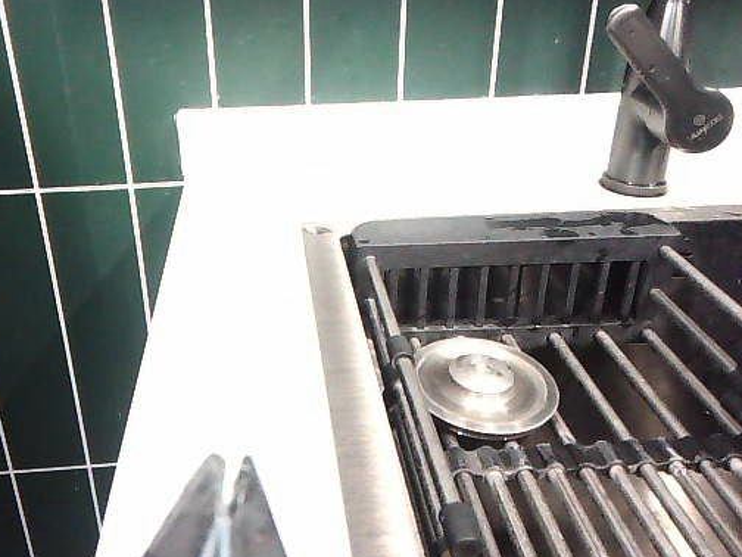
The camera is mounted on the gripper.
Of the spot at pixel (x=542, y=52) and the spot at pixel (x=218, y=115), the spot at pixel (x=542, y=52) is higher.
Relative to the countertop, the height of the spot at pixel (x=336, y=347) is 0 mm.
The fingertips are 123 mm off the countertop.
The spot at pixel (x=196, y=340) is 0 mm above the countertop.
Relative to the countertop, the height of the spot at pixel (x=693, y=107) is 84 mm.
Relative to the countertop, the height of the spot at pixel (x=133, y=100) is 62 mm.
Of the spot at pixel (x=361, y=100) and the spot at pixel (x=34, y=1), the spot at pixel (x=361, y=100) is lower.
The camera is 195 mm above the countertop.
